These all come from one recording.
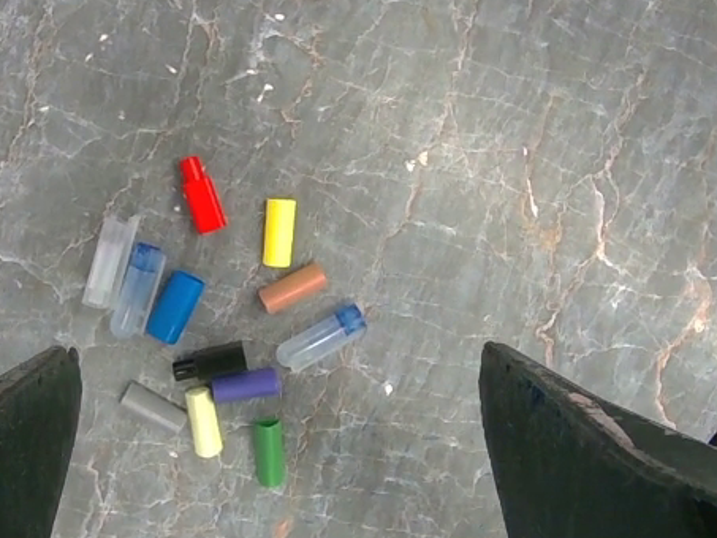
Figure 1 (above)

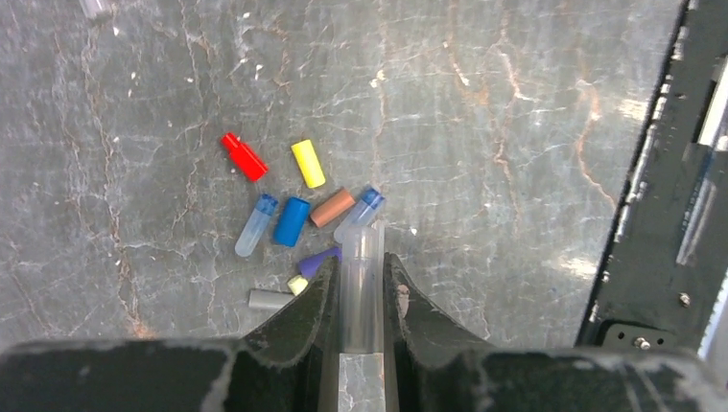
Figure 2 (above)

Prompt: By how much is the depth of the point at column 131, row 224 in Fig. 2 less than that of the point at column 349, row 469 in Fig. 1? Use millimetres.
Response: 65 mm

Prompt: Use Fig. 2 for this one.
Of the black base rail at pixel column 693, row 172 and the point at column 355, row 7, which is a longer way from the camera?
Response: the black base rail at pixel column 693, row 172

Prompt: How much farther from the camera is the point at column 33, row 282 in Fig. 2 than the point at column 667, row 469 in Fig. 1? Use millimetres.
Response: 179 mm

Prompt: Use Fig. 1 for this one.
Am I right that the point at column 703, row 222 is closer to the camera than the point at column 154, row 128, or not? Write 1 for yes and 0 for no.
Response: 0

